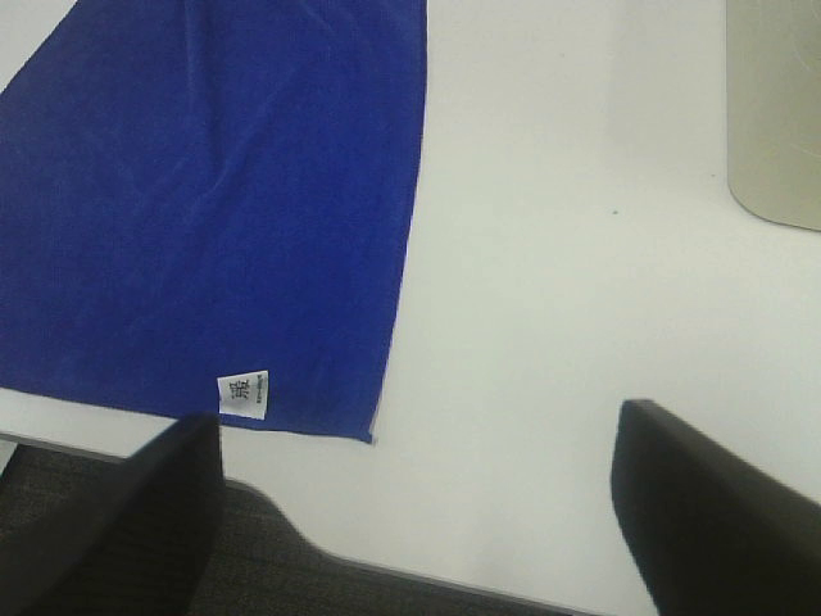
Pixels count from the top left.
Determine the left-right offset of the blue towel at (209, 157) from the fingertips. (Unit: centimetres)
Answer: Left by 13.3 centimetres
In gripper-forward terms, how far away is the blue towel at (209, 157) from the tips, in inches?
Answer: 14.0 inches
